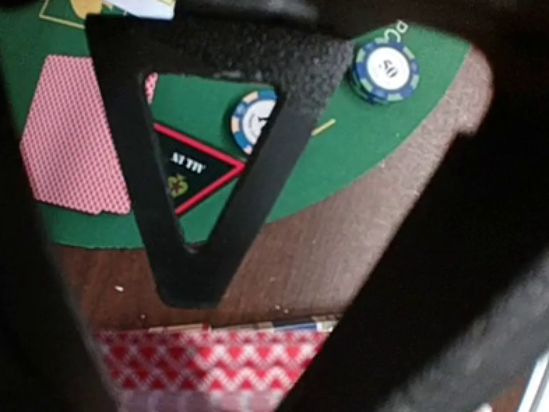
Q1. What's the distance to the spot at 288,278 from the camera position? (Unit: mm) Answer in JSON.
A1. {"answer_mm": 274}

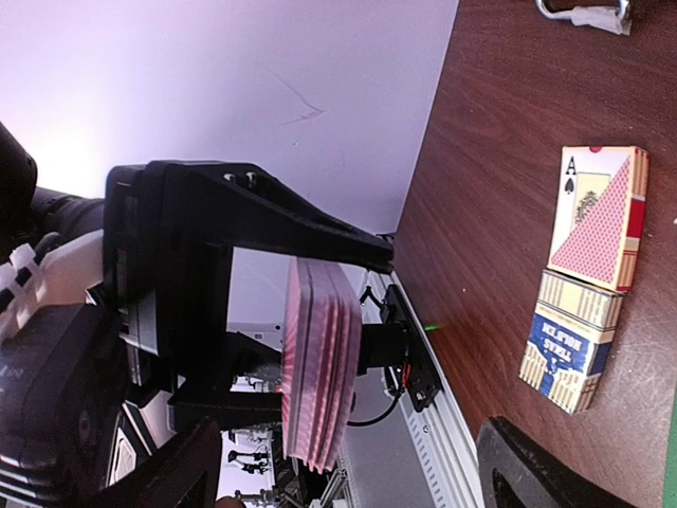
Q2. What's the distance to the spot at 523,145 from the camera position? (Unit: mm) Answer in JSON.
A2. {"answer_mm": 291}

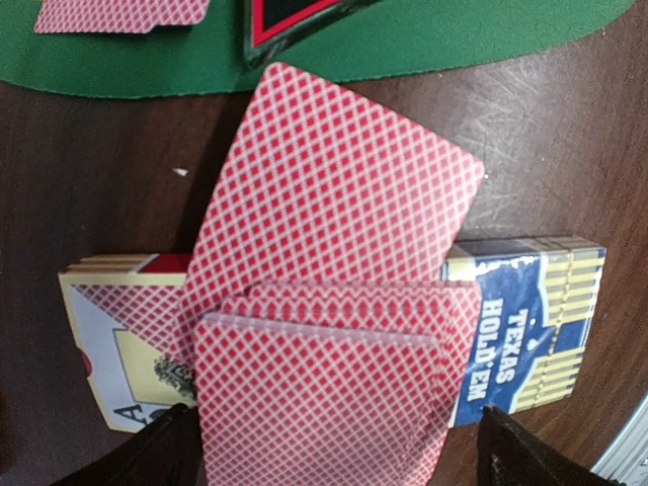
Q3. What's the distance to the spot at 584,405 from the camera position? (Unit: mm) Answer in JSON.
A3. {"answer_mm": 141}

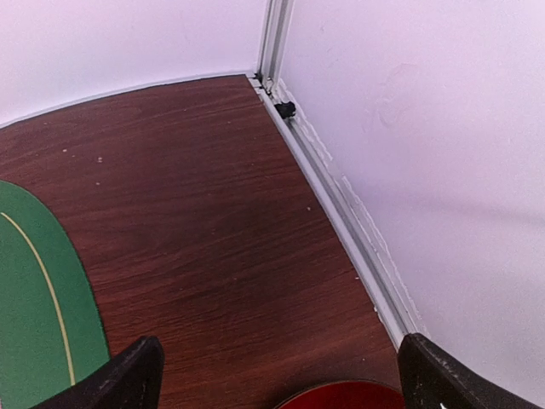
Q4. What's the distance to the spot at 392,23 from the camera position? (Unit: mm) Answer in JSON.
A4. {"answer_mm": 207}

